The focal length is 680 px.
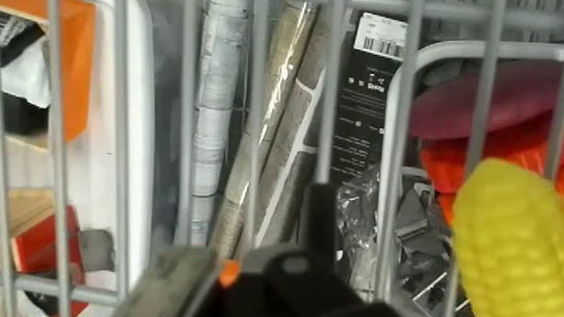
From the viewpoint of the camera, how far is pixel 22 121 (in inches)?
25.73

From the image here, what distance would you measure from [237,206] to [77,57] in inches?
11.46

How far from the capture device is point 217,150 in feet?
2.685

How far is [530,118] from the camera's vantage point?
621mm

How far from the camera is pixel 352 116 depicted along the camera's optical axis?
71.3 cm

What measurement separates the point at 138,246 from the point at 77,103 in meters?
0.162

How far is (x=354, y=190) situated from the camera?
735 millimetres

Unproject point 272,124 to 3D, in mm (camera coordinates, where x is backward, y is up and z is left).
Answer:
(-795, 39, 10)

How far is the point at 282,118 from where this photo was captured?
0.790 m

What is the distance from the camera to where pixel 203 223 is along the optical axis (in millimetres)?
839

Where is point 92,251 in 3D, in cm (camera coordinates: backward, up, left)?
(-72.8, -9.6, 19.4)

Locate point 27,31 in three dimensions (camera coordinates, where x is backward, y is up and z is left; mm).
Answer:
(-612, 110, 218)

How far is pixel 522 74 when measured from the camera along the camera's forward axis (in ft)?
2.109

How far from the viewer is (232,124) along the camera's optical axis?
33.04 inches
